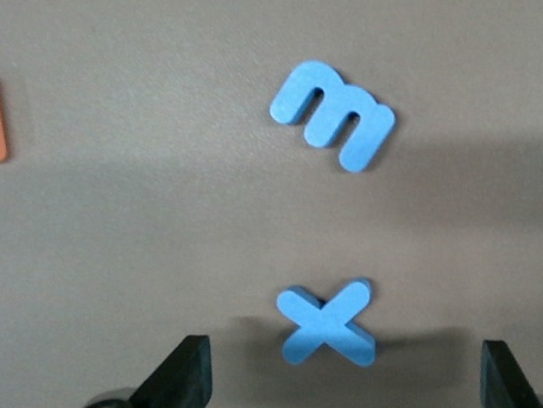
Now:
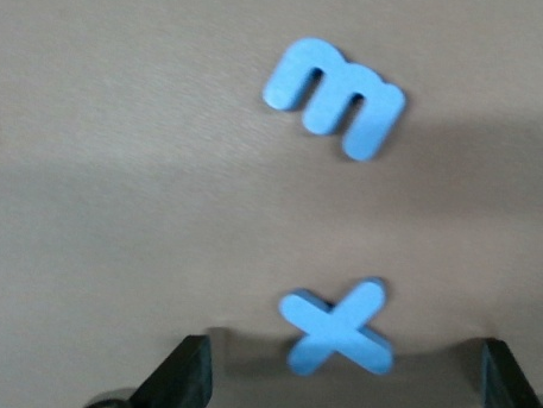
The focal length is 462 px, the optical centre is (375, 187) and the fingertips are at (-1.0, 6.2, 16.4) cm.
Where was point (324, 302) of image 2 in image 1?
[317, 299]
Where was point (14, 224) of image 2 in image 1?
[41, 216]
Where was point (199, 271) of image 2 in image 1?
[204, 266]
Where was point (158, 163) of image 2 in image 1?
[172, 167]
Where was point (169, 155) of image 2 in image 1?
[182, 160]
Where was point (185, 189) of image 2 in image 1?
[196, 191]
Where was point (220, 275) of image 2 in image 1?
[223, 270]
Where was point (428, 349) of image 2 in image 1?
[409, 343]
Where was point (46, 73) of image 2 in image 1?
[76, 82]
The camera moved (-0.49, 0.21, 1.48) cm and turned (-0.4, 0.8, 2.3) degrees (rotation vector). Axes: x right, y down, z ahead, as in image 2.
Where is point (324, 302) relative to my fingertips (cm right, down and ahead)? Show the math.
Match in image 1: (317, 299)
Lens distortion: small
With the camera's turn undone = (317, 299) rotated by (0.4, -0.8, -2.3) degrees = (315, 298)
Shift in x = 315 − 324 = -9 px, too small to triangulate
Depth ≈ 14.7 cm
Right of the camera = (x − centre x) × depth / focal length = (324 − 375) × 14.7 / 462 = -1.6 cm
Down from the camera = (y − centre y) × depth / focal length = (302 − 187) × 14.7 / 462 = 3.7 cm
From the fingertips = (right, down, depth) − fingertips = (-1.6, 3.7, 14.7) − (-1.0, 6.2, 16.4) = (-0.6, -2.5, -1.7) cm
Would closing now pinch that exact spot? no
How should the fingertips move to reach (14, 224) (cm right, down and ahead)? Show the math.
Match in image 1: (41, 216)
Lens distortion: small
With the camera's turn undone = (41, 216) rotated by (0.4, -0.8, -2.3) degrees = (33, 227)
Shift in x = 33 − 14 = 19 px
Pixels from centre = 33 − 375 = -342 px
Depth = (focal length × move right − pixels from centre × move ahead) / shift = (462 × (-0.49) − (-342) × 1.48) / 19 = (-226.38 − (-506.16)) / 19 = 279.78 / 19 = 14.7 cm
Right of the camera = (x − centre x) × depth / focal length = (14 − 375) × 14.7 / 462 = -11.5 cm
Down from the camera = (y − centre y) × depth / focal length = (224 − 187) × 14.7 / 462 = 1.2 cm
From the fingertips = (right, down, depth) − fingertips = (-11.5, 1.2, 14.7) − (-1.0, 6.2, 16.4) = (-10.5, -5.0, -1.7) cm
Would closing now pinch that exact spot? no
